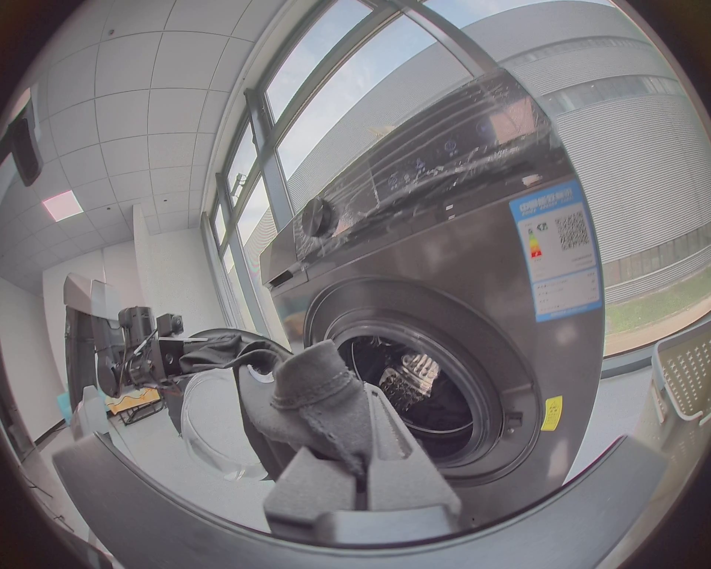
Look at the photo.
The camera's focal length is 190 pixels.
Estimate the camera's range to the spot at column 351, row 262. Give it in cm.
26.3 centimetres
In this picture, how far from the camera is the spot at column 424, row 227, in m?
0.188 metres
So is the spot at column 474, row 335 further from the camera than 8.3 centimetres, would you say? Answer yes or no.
yes
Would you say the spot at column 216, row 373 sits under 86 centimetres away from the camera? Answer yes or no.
yes
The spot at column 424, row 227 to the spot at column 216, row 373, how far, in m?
0.508 metres
